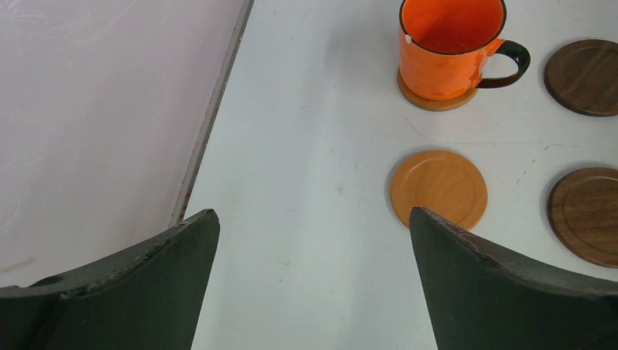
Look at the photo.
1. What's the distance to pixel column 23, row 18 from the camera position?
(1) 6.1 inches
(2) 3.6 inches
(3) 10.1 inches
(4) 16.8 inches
3
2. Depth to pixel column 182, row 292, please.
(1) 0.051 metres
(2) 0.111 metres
2
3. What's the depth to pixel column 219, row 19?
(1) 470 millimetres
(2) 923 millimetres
1
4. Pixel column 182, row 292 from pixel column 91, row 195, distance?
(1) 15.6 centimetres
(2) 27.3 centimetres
2
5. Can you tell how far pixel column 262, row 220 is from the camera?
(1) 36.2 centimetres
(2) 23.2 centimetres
1
